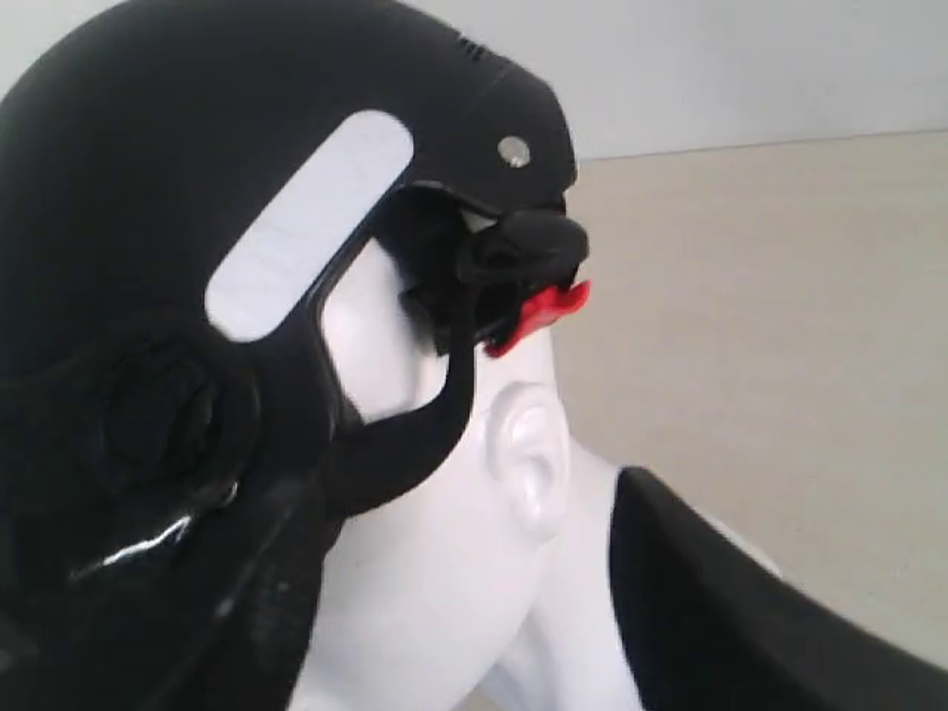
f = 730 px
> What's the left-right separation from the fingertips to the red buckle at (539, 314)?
2.0 cm to the right.
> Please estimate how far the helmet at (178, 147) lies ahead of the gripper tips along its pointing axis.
8.5 cm.
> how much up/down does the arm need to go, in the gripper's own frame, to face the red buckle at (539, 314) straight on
0.5 cm up.
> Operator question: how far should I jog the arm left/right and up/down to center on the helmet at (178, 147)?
7.1 cm to the left / 4.9 cm up.
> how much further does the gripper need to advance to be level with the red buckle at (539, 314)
8.4 cm.
